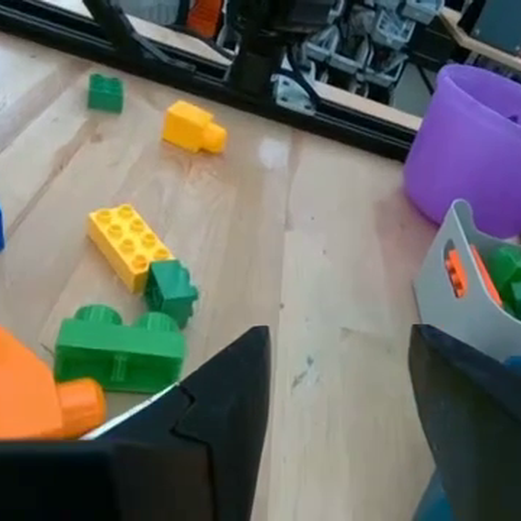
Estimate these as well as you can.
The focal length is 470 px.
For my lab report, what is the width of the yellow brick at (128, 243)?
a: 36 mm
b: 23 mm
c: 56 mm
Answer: a
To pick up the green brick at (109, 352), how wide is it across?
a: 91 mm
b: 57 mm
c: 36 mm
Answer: c
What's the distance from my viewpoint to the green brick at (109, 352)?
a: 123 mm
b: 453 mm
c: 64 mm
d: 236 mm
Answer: d
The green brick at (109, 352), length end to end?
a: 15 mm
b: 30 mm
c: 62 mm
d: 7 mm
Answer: c
